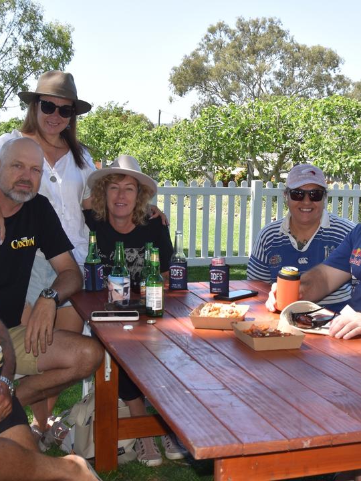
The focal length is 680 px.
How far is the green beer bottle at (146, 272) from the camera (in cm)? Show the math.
Endpoints: (151, 242), (142, 303)
Physical size: about 31.2 cm
Size in pixels = sqrt((151 - 142)^2 + (303 - 242)^2) = 62 px
Depth = focal length * physical size / size in pixels = 680 * 31.2 / 62 = 342.2 cm
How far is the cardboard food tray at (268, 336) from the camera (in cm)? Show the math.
Endpoints: (235, 335), (304, 335)
Physical size: about 26.3 cm
Size in pixels = 304 - 235 = 69 px
Depth = focal length * physical size / size in pixels = 680 * 26.3 / 69 = 259.2 cm
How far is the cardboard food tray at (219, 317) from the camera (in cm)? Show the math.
Endpoints: (189, 314), (245, 317)
Physical size: about 23.7 cm
Size in pixels = sqrt((245 - 189)^2 + (317 - 314)^2) = 56 px
Depth = focal length * physical size / size in pixels = 680 * 23.7 / 56 = 287.8 cm
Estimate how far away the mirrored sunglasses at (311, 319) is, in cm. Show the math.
Endpoints: (293, 322), (336, 314)
Physical size: about 18.8 cm
Size in pixels = sqrt((336 - 293)^2 + (322 - 314)^2) = 44 px
Depth = focal length * physical size / size in pixels = 680 * 18.8 / 44 = 290.5 cm
